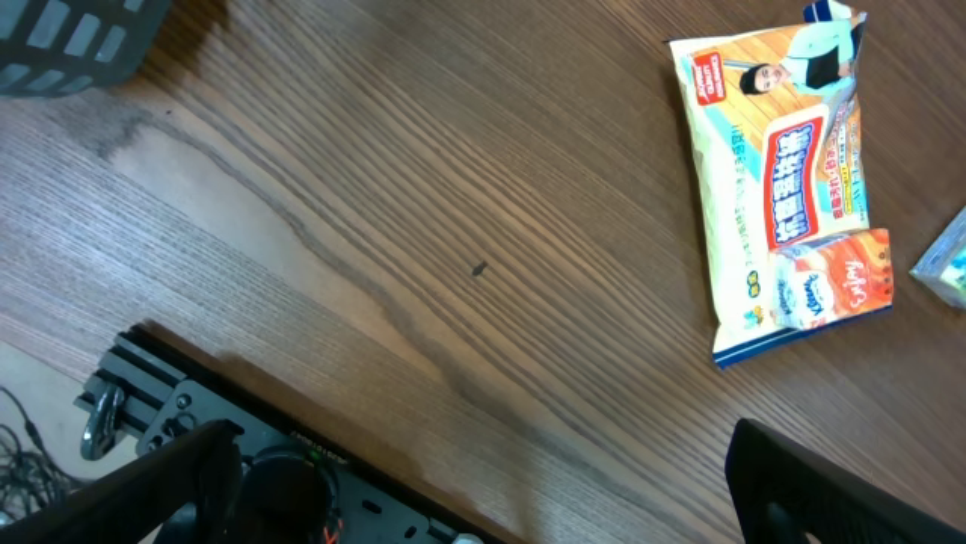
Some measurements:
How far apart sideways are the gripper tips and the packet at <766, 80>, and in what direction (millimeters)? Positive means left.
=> -167
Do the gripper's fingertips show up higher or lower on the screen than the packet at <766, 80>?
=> lower
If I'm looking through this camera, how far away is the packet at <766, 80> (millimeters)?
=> 287
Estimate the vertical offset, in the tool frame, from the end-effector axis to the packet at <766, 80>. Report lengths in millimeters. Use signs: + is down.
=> -48
